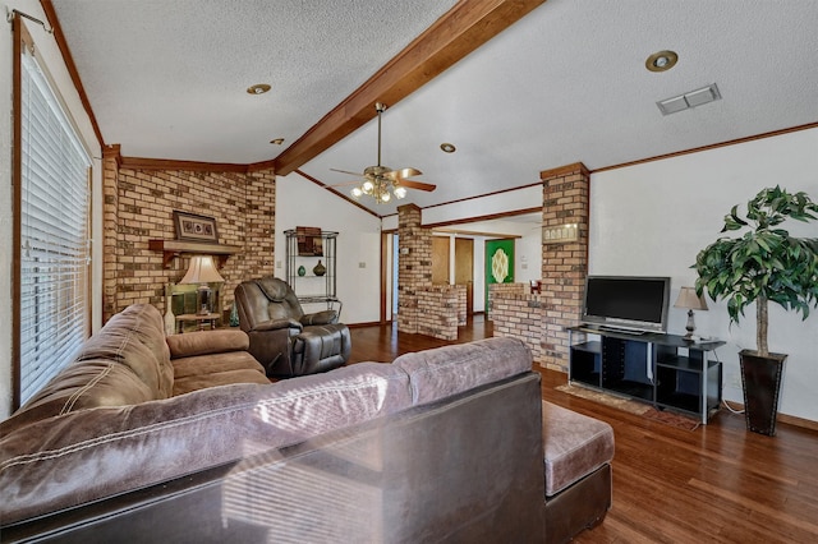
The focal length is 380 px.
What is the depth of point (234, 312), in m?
5.137
